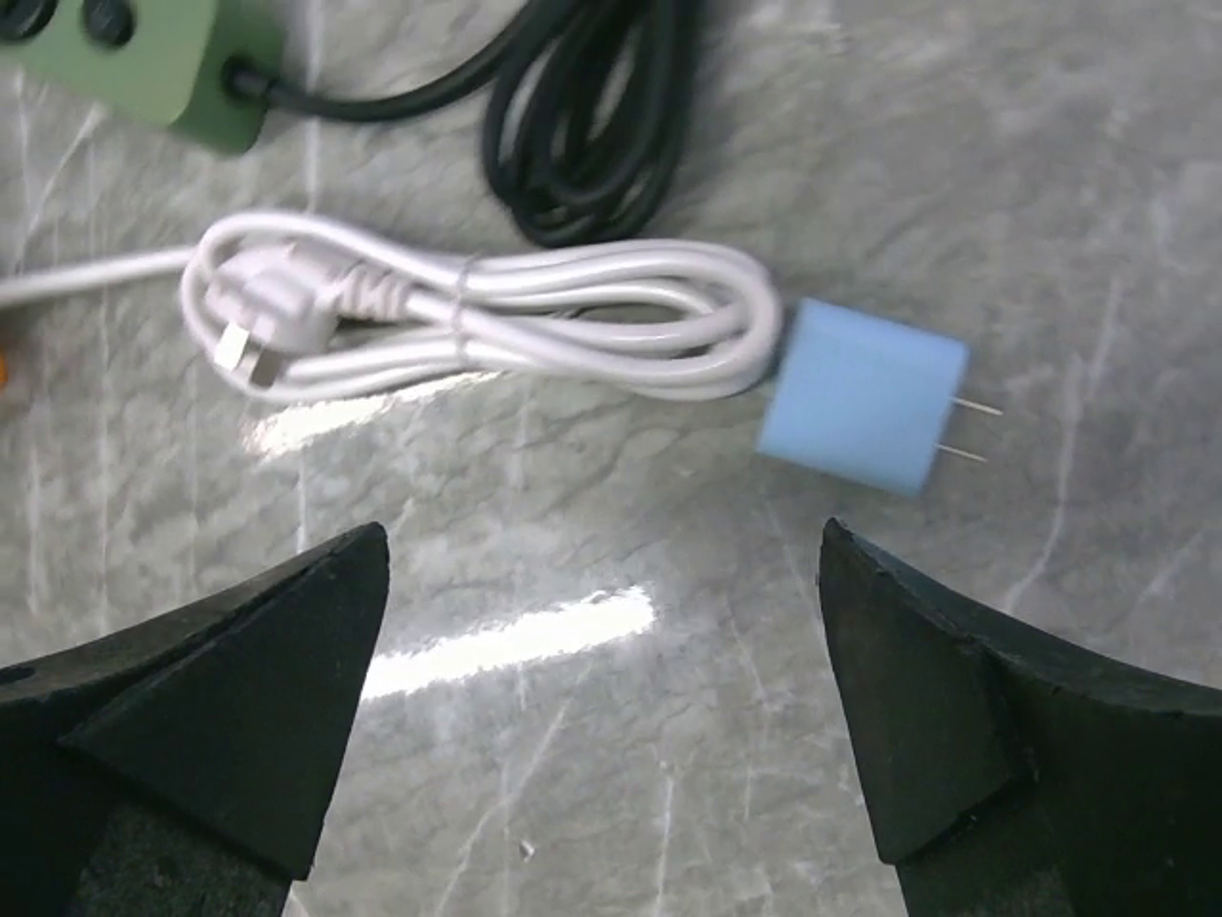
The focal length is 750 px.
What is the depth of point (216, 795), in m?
0.090
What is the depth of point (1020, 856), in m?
0.073
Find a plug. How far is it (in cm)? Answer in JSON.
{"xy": [867, 386], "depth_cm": 18.5}
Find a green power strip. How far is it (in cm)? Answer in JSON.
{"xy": [149, 58], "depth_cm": 20.6}
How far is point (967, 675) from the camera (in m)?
0.083
